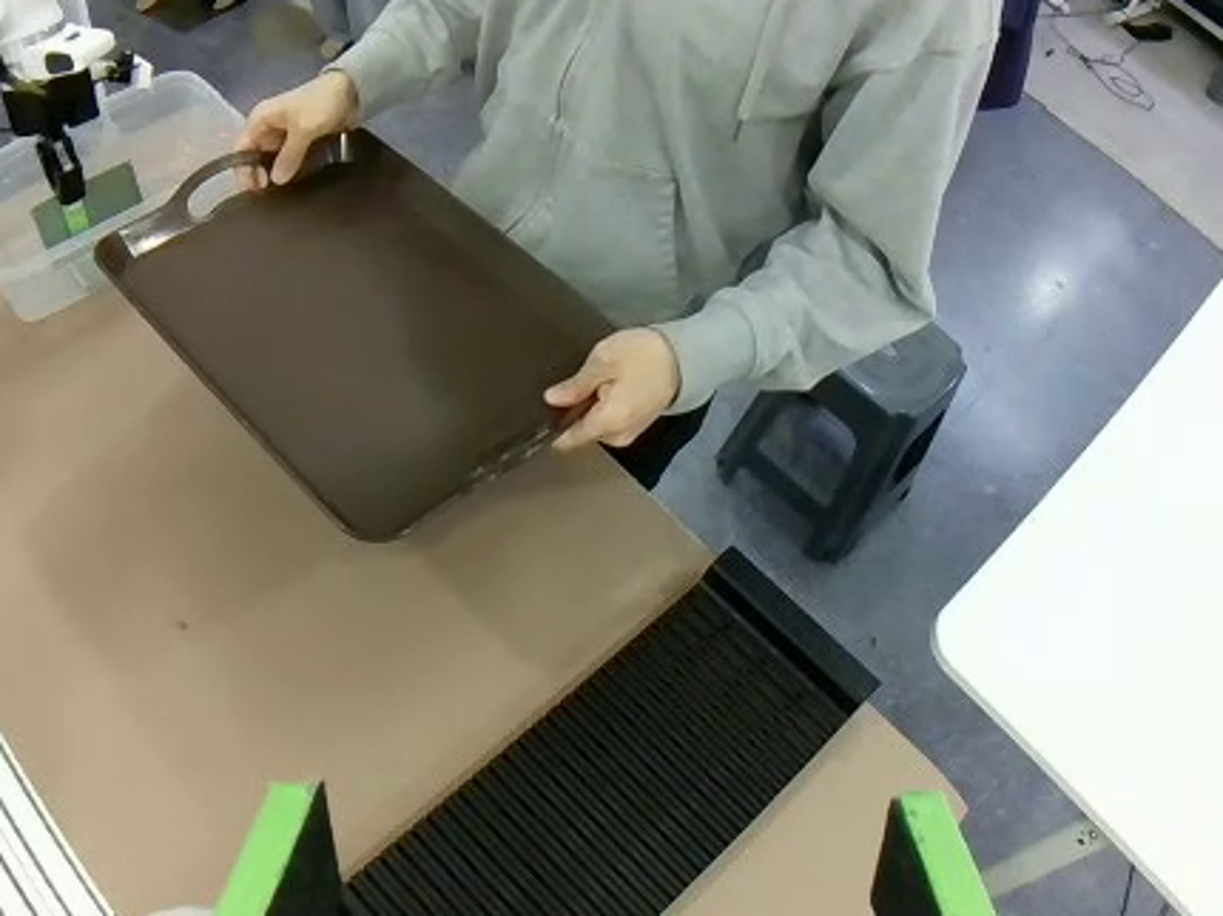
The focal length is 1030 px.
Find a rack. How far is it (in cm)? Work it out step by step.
Pixel: (607, 800)
Endpoints: (522, 737), (672, 900)
Span in pixels = sqrt((672 - 522)^2 + (900 - 737)^2) = 222 px
Physical span ≈ 17.4 cm
Depth = focal length * physical span / span in pixels = 1030 * 17.4 / 222 = 80.7 cm
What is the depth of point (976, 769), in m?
1.81
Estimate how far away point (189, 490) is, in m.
0.89
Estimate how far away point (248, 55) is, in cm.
254.8
